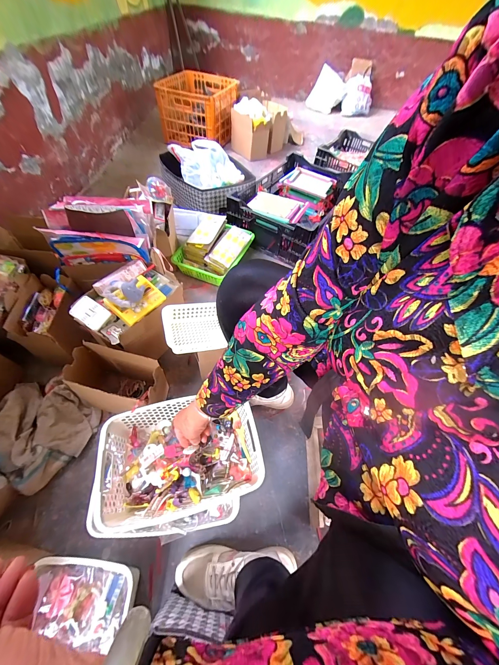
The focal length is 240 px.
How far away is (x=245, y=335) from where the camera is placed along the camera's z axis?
0.33 m

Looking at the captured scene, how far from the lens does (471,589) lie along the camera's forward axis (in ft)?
0.44

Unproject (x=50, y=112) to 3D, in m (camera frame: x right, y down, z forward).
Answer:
(-0.923, -1.024, 1.138)

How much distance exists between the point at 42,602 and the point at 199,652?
0.50 metres

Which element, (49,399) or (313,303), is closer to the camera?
(313,303)

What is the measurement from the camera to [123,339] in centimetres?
59.4

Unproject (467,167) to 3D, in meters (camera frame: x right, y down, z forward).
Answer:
(0.117, -0.089, 0.131)

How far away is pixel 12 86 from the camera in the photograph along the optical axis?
0.94 m

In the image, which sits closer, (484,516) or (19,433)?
(484,516)

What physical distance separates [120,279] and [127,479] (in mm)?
461

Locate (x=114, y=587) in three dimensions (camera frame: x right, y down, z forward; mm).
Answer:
(-237, 449, 432)

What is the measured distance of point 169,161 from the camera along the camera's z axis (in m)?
1.26

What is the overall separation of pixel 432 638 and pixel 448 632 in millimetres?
23

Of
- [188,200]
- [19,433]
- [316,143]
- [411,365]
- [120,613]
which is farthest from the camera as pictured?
[316,143]

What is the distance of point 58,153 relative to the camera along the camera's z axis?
1182mm

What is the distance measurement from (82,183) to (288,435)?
64.93 inches

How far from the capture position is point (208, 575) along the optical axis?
1.545 ft

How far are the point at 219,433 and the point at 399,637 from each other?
461 mm

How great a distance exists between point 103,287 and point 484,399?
0.70 m

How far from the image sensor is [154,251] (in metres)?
0.79

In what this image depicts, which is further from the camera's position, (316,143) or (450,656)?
(316,143)

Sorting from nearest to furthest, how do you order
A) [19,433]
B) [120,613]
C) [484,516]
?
[484,516]
[120,613]
[19,433]

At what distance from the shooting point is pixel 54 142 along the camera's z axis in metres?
1.16
